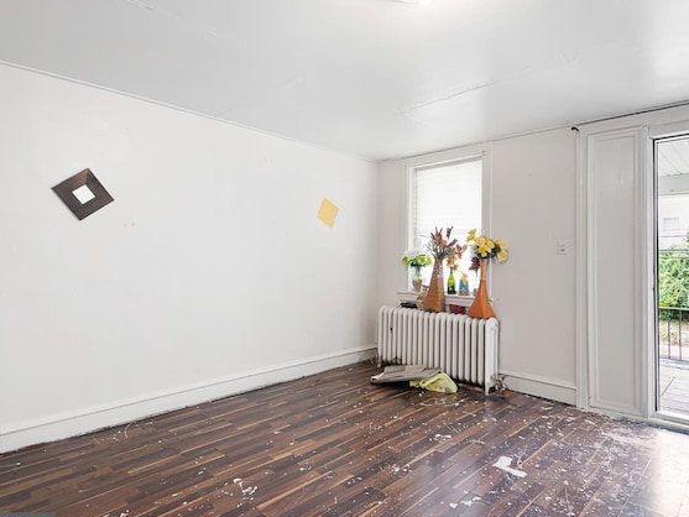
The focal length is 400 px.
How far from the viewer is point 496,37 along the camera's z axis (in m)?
2.02

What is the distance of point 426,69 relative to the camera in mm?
2406

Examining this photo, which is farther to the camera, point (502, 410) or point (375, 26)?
point (502, 410)

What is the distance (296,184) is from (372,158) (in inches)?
46.2

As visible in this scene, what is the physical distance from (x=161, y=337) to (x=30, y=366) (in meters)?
0.80

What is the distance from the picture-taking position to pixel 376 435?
2.79m

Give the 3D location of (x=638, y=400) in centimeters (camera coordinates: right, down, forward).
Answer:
(226, 108, 304)

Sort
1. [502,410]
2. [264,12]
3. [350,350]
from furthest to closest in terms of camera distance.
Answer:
[350,350], [502,410], [264,12]

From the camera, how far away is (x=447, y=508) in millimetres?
1974

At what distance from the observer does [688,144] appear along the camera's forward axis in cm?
358

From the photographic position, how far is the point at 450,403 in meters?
3.41

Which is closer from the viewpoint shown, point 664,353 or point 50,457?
point 50,457

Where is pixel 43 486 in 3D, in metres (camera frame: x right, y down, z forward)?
(-1.57, 1.19, 2.18)

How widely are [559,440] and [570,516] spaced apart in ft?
2.90

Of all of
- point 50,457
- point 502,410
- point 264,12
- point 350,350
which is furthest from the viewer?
point 350,350

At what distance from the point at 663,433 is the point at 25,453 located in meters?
4.24

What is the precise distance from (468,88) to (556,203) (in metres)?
1.46

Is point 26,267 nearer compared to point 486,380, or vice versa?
point 26,267

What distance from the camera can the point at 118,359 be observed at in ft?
9.74

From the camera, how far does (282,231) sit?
399cm

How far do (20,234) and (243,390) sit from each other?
2.07 meters

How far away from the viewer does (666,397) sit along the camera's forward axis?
361cm

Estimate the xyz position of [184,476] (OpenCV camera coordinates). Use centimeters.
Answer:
(-88, 120, 227)
